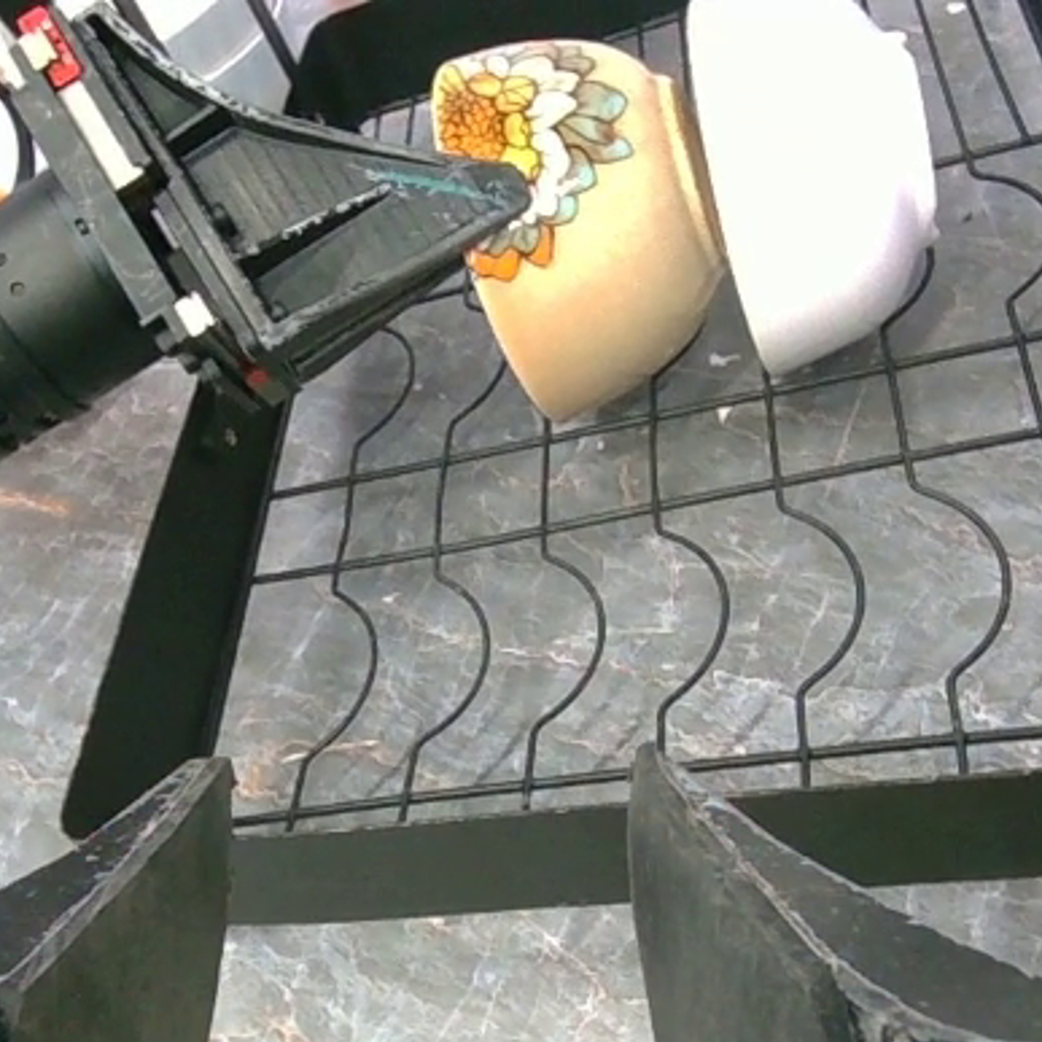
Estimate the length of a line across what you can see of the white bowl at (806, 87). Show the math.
Actual span ≈ 5.7 cm
Edge pixels: (714, 192), (930, 148)
Span in pixels = √((930 − 714)² + (192 − 148)²) = 220 px
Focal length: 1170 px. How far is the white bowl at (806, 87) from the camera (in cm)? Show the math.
Depth = focal length × actual span ÷ span in pixels = 1170 × 5.7 ÷ 220 = 30.3 cm
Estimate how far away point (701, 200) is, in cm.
31.9
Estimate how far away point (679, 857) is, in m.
0.117
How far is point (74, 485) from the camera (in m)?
0.504
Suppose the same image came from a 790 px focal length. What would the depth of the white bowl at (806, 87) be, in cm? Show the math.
Depth = focal length × actual span ÷ span in pixels = 790 × 5.7 ÷ 220 = 20.5 cm
